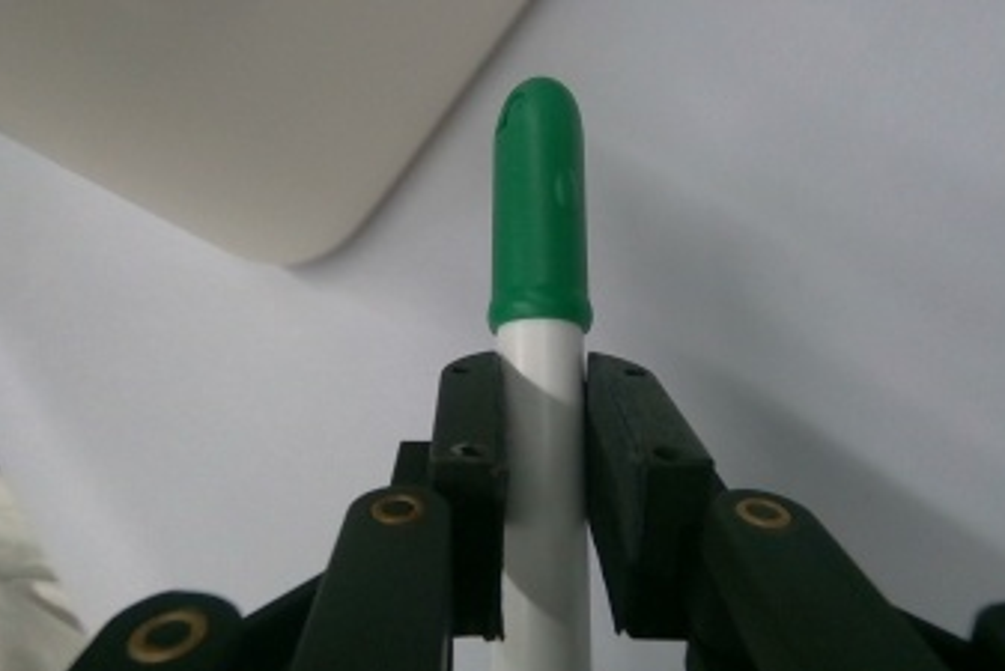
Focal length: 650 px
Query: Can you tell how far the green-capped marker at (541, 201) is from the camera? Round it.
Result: Approximately 11 centimeters.
